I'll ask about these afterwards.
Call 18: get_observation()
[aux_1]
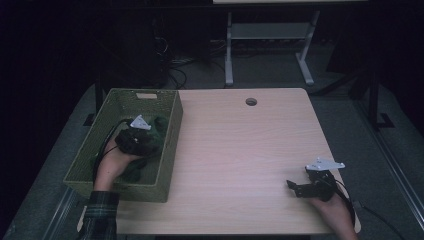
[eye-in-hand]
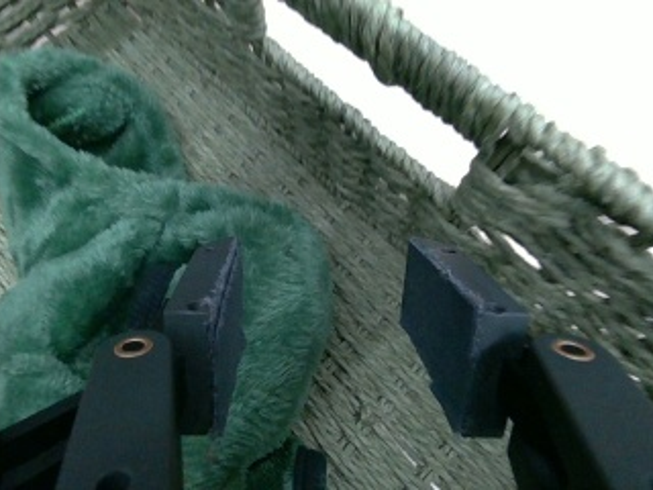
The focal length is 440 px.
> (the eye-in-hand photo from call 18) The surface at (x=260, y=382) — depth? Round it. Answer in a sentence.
Looking through the camera, the surface at (x=260, y=382) is about 14cm away.
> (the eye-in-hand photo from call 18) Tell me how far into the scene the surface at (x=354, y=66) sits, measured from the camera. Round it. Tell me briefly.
The scene depth at the surface at (x=354, y=66) is 23cm.
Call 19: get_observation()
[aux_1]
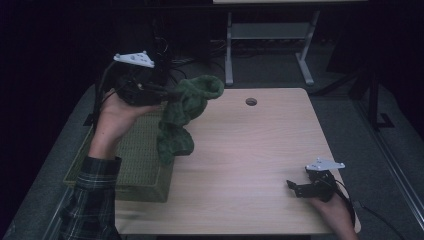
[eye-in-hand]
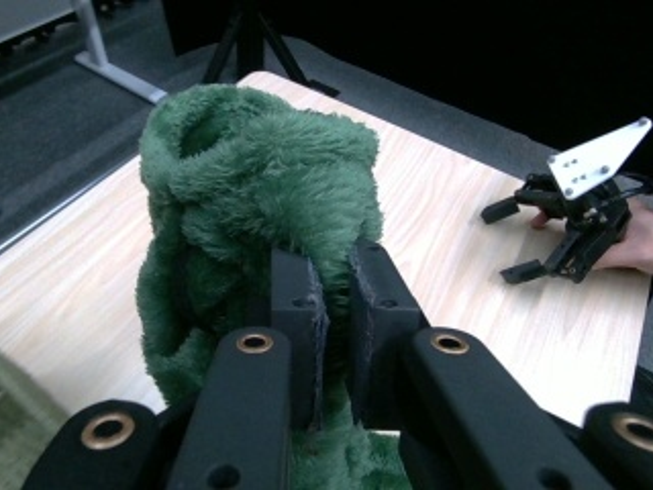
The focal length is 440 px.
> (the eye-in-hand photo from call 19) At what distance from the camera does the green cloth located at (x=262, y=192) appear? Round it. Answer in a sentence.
The green cloth located at (x=262, y=192) is at a depth of 11cm.
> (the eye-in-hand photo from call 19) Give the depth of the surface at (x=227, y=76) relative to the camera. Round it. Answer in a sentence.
The z-distance from the camera to the surface at (x=227, y=76) is 183cm.
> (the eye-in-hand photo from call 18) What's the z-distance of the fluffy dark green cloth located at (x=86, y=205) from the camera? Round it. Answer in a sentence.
The picture puts the fluffy dark green cloth located at (x=86, y=205) at a depth of 15cm.
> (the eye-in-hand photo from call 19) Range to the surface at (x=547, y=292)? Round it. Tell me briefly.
Measured from the camera, the surface at (x=547, y=292) is 50cm away.
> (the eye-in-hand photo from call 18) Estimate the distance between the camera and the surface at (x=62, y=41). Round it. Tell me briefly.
The surface at (x=62, y=41) appears at a camera distance of 24cm.
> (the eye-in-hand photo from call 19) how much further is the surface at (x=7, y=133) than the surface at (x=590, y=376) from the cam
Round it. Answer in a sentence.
The distance from the camera to the surface at (x=7, y=133) minus the distance to the surface at (x=590, y=376) comes out to 102cm.
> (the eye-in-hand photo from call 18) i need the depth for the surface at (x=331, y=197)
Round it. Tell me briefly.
The surface at (x=331, y=197) sits 21cm from the camera.
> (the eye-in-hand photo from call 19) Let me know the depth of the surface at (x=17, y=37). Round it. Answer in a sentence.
From where the picture was taken, the surface at (x=17, y=37) is about 177cm away.
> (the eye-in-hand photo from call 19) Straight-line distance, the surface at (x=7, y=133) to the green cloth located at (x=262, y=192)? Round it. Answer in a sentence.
The surface at (x=7, y=133) and the green cloth located at (x=262, y=192) are 180cm apart.
